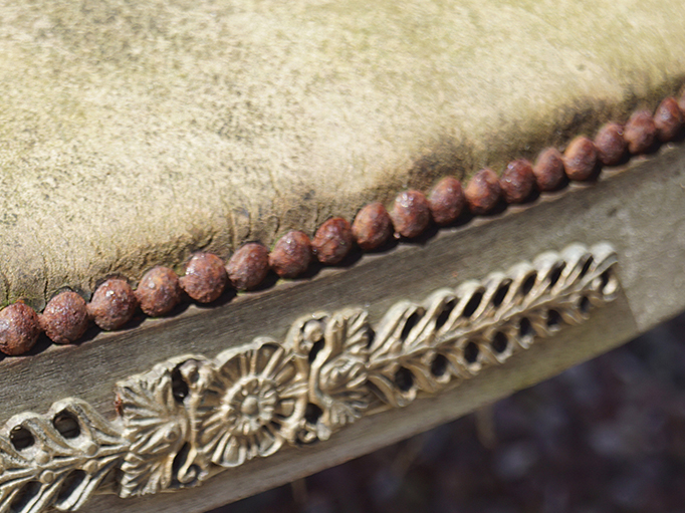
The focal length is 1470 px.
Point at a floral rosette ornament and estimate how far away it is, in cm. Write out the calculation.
Position in the image: (251, 404)
Opposite edges: (214, 463), (285, 348)
Apparent size = √((285 - 214)² + (463 - 348)²) = 135 px
Real size ≈ 3.0 cm
Distance from the camera = focal length · real size / apparent size = 1470 · 3.0 / 135 = 32.7 cm
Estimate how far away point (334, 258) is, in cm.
31.7
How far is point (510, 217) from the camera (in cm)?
33.7
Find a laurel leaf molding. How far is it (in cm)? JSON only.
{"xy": [179, 418], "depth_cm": 31.9}
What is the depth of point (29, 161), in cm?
30.0
